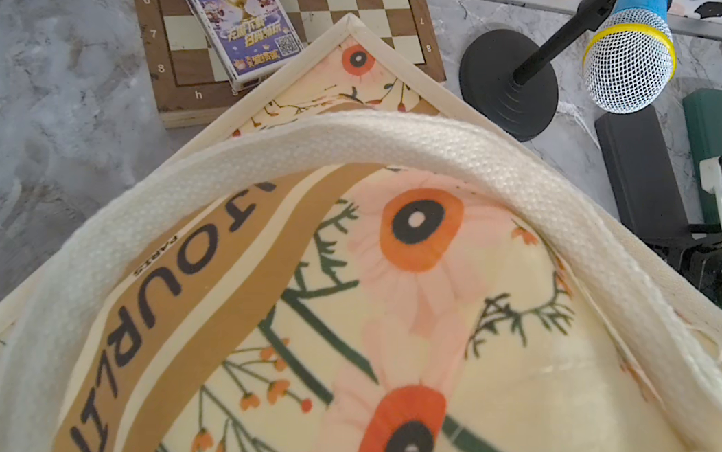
How far would I have to move to get from point [506, 27] to point [557, 132] in a straight line?
[a] 5.5 centimeters
[b] 12.1 centimeters
[b] 12.1 centimeters
How far would I have to move to get from point [33, 86] to point [520, 16] in a straight line?
[a] 74.0 centimeters
[b] 44.3 centimeters
[c] 123.7 centimeters
[b] 44.3 centimeters
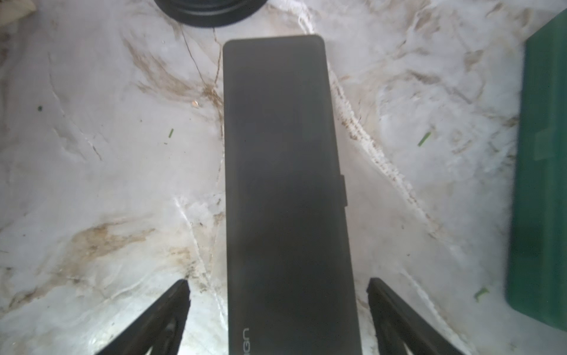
How far would I have to move to get from the flat black pencil case at pixel [285, 184] to point [216, 162] in a straight line?
[a] 3.3 centimeters
[b] 5.8 centimeters
[b] 5.8 centimeters
How far would I have to move to get from point [167, 86] to point [50, 168] in a straight line?
[a] 6.3 centimeters
[b] 10.0 centimeters
[c] 15.8 centimeters
[b] 10.0 centimeters
